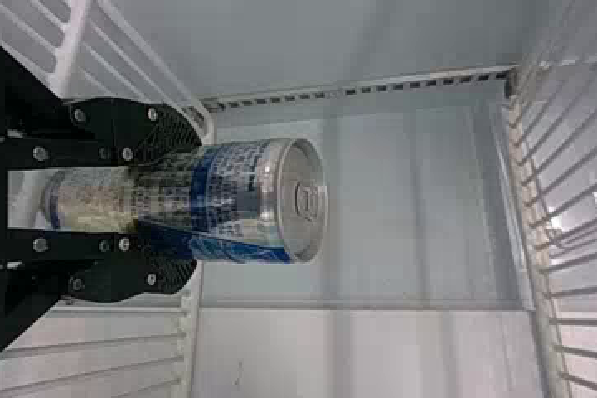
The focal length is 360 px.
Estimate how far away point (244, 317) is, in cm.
30.4
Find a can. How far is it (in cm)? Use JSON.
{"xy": [226, 203], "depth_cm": 13.9}
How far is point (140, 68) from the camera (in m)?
0.26
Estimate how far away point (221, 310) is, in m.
0.31
